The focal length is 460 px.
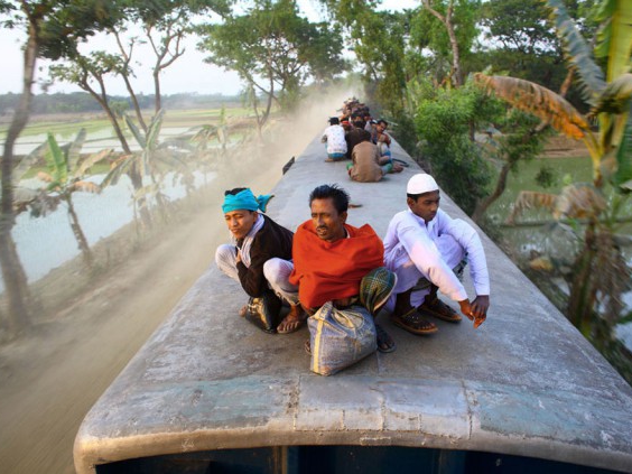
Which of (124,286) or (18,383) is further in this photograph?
(124,286)

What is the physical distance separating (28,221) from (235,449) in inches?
315

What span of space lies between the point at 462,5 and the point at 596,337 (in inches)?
360

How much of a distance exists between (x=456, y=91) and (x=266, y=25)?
1149 centimetres

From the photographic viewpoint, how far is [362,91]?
129 ft

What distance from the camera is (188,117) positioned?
3067 centimetres

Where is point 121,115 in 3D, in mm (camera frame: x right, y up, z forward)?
(-4605, 2869, 10938)

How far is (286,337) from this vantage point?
270cm

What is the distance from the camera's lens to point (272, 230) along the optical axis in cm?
280

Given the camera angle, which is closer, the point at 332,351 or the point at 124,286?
the point at 332,351

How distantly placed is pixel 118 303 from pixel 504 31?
86.6 feet

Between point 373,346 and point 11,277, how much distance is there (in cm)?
529

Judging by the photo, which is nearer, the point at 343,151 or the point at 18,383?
the point at 18,383

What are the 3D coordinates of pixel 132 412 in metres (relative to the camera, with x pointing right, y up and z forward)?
(-0.82, -0.79, 2.06)

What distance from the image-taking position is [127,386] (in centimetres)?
231

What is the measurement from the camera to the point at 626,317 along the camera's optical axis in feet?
16.1

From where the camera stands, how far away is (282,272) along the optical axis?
2663mm

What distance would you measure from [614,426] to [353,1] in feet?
55.9

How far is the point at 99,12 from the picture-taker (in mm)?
5947

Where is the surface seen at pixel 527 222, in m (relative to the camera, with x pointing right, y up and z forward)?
(5.50, 0.38, 11.81)

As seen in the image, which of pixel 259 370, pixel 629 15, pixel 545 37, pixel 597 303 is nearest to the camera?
pixel 259 370

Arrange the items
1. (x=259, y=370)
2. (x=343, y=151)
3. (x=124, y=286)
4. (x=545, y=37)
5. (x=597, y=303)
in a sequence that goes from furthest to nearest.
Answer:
(x=545, y=37) → (x=343, y=151) → (x=124, y=286) → (x=597, y=303) → (x=259, y=370)

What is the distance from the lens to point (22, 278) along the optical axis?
6078 millimetres
